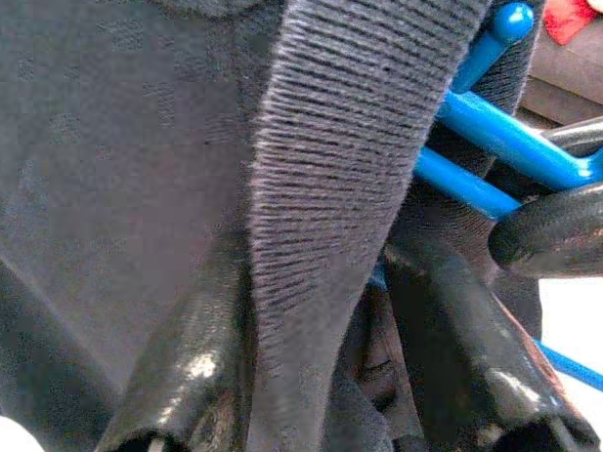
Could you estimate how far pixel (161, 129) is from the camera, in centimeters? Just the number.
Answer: 9.9
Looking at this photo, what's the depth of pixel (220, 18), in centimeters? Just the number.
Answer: 7.5
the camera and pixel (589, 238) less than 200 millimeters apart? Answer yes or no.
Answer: Yes.
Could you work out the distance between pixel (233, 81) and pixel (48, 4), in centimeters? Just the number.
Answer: 5.4
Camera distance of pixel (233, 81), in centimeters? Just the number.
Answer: 8.2
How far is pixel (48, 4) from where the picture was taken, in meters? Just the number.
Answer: 0.095
